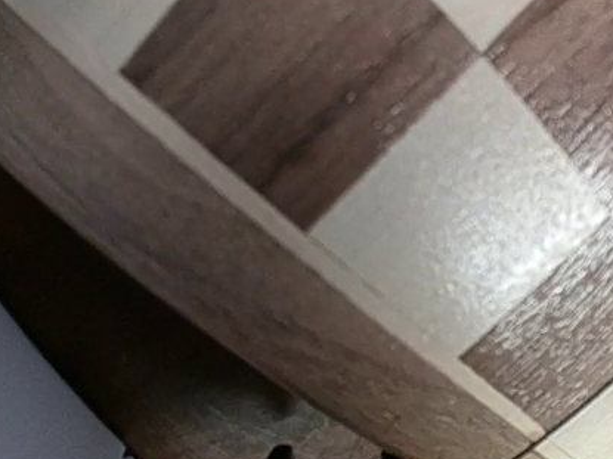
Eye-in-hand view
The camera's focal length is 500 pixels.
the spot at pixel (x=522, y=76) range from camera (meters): 0.05
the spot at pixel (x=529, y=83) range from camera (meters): 0.05
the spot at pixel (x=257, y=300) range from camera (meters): 0.06
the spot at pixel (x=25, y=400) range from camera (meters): 0.09
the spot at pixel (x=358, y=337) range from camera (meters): 0.07
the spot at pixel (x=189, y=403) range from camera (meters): 0.10
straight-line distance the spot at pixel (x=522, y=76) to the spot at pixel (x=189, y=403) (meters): 0.09
